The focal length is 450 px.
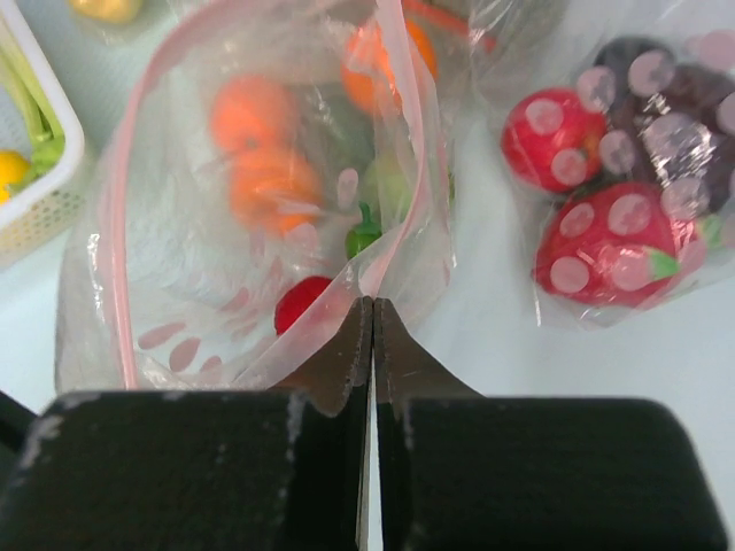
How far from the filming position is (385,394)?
7.8 cm

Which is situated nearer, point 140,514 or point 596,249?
point 140,514

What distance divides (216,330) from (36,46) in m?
0.268

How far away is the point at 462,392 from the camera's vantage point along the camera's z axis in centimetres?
7.9

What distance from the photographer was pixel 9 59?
0.431 m

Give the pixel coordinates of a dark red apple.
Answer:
(301,302)

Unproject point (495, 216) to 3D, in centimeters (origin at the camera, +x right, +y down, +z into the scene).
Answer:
(10.5, -4.3, 39.5)

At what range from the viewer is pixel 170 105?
1.283 feet

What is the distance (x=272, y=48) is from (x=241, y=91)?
44mm

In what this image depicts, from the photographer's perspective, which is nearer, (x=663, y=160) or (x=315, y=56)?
(x=663, y=160)

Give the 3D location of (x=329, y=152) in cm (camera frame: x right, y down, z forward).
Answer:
(-4.2, -9.9, 39.1)

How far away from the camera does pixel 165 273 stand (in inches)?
15.61

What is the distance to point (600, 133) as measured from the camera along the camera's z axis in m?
0.286

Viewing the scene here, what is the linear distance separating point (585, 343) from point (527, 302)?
5.6cm

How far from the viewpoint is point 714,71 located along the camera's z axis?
0.273 meters

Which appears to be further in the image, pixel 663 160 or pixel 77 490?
pixel 663 160

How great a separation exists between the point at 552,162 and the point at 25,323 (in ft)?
1.584

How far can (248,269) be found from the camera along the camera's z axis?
0.399 meters
